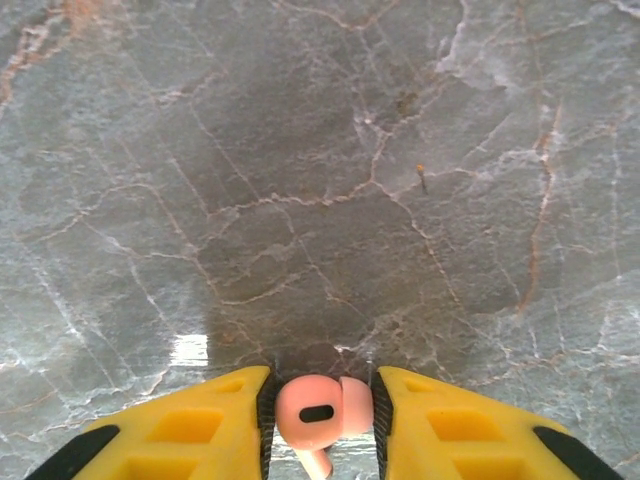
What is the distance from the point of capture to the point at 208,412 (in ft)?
0.231

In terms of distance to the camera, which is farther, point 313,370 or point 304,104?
point 313,370

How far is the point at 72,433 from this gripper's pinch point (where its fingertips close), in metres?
0.069

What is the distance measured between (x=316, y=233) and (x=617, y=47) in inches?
2.44

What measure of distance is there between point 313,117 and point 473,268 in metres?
0.045

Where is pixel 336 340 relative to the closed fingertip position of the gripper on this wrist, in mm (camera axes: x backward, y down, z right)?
(5, -12, 2)

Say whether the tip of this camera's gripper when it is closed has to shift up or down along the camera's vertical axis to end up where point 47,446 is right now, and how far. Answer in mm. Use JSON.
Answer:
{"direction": "down", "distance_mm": 21}

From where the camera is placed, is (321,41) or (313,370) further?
(313,370)

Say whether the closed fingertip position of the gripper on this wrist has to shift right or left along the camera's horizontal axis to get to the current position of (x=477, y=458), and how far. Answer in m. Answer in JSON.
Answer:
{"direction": "right", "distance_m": 0.022}

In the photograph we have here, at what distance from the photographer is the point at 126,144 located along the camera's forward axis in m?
0.075

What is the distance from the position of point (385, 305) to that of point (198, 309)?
1.63 inches

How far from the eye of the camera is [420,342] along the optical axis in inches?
3.45

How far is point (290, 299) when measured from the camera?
8.5 cm

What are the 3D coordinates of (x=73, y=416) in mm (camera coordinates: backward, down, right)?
(-100, 46, -64)

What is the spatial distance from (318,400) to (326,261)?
31mm

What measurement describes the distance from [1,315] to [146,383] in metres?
0.036

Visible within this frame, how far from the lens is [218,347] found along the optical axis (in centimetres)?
9.0

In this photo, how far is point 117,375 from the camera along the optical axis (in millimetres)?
94

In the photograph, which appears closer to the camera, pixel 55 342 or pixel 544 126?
pixel 544 126

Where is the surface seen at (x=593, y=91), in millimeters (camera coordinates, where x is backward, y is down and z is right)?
(-69, -26, 48)

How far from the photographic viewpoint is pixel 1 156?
3.03 inches

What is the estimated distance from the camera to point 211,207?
79 mm

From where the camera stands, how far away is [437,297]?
0.084 metres

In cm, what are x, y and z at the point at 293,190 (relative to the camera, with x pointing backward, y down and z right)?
(-7.7, -0.9, -0.6)

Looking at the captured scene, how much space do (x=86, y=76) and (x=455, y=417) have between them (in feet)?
0.302
